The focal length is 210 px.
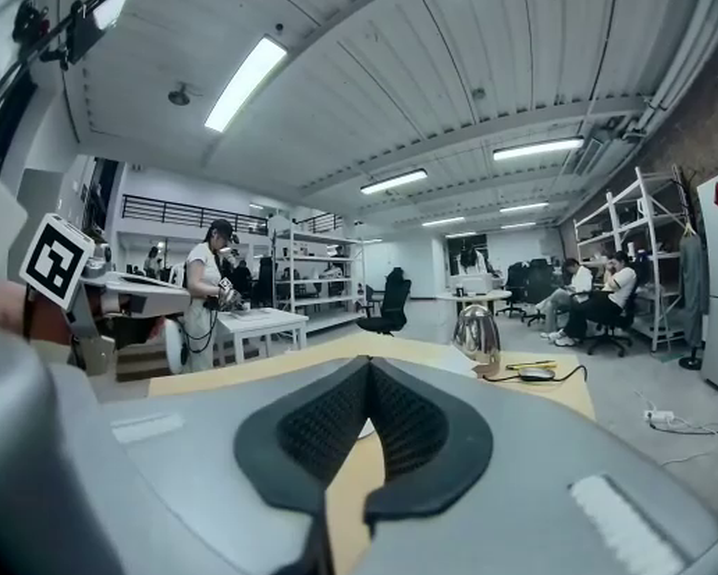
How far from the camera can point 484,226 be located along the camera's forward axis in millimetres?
4507

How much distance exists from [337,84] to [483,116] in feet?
5.658

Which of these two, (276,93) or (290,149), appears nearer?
(276,93)

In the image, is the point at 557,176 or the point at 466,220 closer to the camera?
the point at 557,176

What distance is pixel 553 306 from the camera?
94.68 inches

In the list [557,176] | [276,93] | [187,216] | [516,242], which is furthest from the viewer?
[187,216]

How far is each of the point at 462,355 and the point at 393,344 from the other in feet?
1.505

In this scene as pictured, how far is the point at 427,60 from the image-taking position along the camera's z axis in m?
1.119

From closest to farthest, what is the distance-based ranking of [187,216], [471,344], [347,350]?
[471,344] < [347,350] < [187,216]

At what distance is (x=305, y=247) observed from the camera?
3701 mm

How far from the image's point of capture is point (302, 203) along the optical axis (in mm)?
4164

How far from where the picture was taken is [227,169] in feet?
9.174

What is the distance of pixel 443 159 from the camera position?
2.784 metres

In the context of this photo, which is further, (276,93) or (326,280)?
(326,280)

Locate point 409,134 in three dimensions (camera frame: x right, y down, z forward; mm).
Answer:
(643, -1960, 2228)

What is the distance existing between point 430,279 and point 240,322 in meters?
4.545

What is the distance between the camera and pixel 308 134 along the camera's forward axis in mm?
2200

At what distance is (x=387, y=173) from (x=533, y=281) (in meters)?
3.286

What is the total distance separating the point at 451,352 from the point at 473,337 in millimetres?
81

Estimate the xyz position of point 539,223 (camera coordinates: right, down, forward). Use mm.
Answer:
(4344, -1409, 3910)

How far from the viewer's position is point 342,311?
5.011 meters

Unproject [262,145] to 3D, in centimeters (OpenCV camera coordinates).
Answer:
(-135.2, -187.0, 233.6)

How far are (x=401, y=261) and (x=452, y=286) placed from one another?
3075mm
